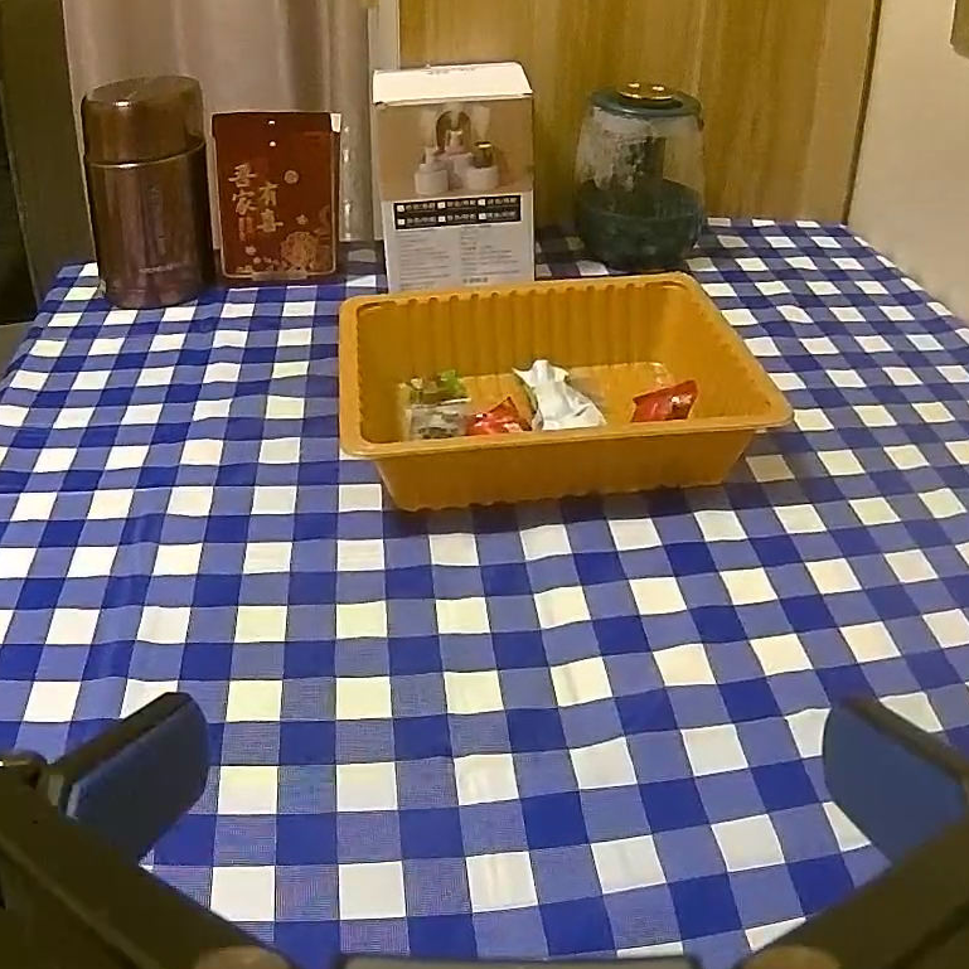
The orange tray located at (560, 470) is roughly 276 mm across.
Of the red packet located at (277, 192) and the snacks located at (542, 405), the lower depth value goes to the snacks.
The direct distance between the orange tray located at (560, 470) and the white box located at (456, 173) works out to 334 mm.
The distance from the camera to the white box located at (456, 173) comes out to 777 mm.
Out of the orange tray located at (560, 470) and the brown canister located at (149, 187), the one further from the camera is the brown canister.
